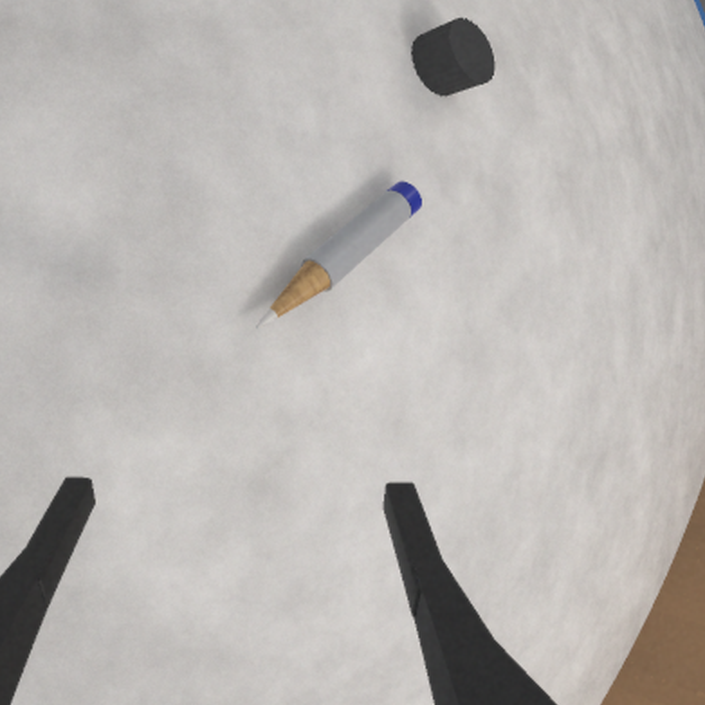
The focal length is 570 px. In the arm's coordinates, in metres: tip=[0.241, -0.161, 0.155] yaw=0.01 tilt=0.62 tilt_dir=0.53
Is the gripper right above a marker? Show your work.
Marker: at (347, 249)
Spot straight below the gripper: (139, 440)
Offset right in the image: about 0.089 m
Offset up in the image: about 0.079 m
Image right, in the arm's axes = (cos(yaw), sin(yaw)) = (cos(0.01), sin(0.01)) = (1.000, 0.010)
Image up, in the arm's axes = (-sin(yaw), cos(yaw)) = (-0.010, 1.000)
Move = offset right * image right + offset up * image up = 0.089 * (1.000, 0.010) + 0.079 * (-0.010, 1.000) = (0.088, 0.080) m
Goal = tip + move = (0.241, -0.161) + (0.088, 0.080) = (0.329, -0.081) m
Distance to move = sqrt(0.088^2 + 0.080^2) = 0.119 m
Lined up (within 0.02 m)? 0.119 >= 0.02, so no
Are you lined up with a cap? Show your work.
Cap: at (453, 56)
Spot straight below the gripper: (139, 440)
Offset right in the image: about 0.154 m
Offset up in the image: about 0.192 m
Image right, in the arm's axes = (cos(yaw), sin(yaw)) = (cos(0.01), sin(0.01)) = (1.000, 0.010)
Image up, in the arm's axes = (-sin(yaw), cos(yaw)) = (-0.010, 1.000)
Move = offset right * image right + offset up * image up = 0.154 * (1.000, 0.010) + 0.192 * (-0.010, 1.000) = (0.152, 0.194) m
Goal = tip + move = (0.241, -0.161) + (0.152, 0.194) = (0.393, 0.033) m
Distance to move = sqrt(0.152^2 + 0.194^2) = 0.246 m
Lined up (within 0.02 m)? 0.246 >= 0.02, so no
